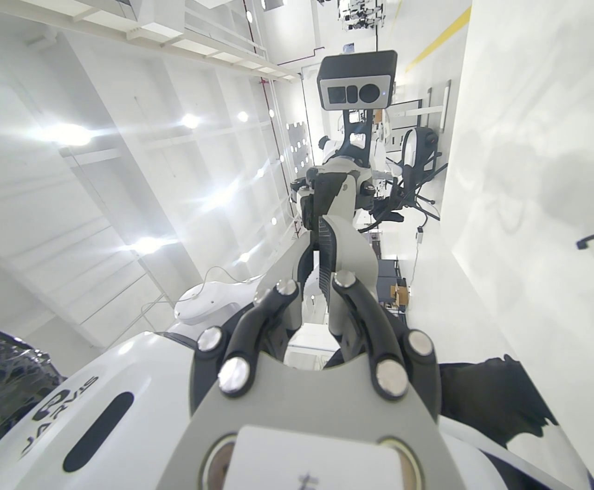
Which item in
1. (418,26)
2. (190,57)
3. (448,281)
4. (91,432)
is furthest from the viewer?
(190,57)

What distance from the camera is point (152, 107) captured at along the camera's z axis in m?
4.23

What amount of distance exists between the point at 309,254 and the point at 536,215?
24.8 centimetres

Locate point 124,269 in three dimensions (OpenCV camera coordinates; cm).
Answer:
(-376.1, 79.9, 407.4)

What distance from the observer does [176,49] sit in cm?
458.5

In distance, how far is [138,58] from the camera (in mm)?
4038

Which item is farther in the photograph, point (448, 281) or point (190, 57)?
point (190, 57)

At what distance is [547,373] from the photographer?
0.19m

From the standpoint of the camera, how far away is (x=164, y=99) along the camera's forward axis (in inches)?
174.25

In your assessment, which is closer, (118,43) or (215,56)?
(118,43)

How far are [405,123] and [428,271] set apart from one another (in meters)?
2.21

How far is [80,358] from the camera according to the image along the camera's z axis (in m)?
3.52

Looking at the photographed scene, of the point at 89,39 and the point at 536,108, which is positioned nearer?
the point at 536,108

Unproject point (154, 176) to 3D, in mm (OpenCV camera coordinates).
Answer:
(-3192, -1047, 4099)

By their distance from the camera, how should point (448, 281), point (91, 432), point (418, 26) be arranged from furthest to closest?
point (418, 26) > point (448, 281) > point (91, 432)

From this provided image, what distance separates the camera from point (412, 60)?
3433 mm

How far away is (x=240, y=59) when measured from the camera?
5.40 meters

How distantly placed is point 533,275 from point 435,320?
3.10m

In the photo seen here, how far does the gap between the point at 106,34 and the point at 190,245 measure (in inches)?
159.06

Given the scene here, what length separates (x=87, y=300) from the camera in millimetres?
3647

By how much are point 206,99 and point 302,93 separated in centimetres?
301.3

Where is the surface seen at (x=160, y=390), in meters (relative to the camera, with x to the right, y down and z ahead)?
(-0.218, 0.228, 0.293)

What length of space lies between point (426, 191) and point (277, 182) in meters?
5.23
